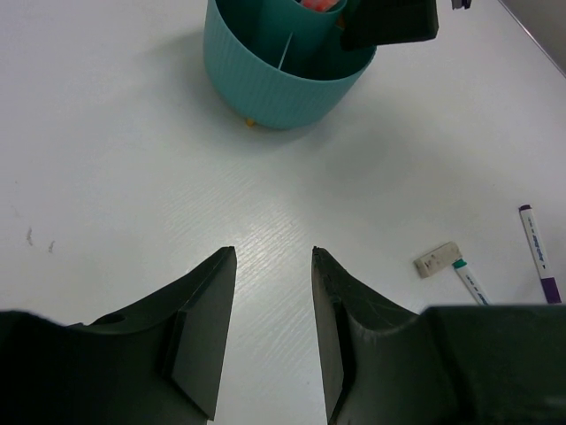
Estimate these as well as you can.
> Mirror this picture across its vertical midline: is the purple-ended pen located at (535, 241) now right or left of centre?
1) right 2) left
2) left
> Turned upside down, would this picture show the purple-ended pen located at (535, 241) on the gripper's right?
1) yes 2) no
2) no
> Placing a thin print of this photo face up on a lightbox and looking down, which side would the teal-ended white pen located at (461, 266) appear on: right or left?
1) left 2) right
2) right
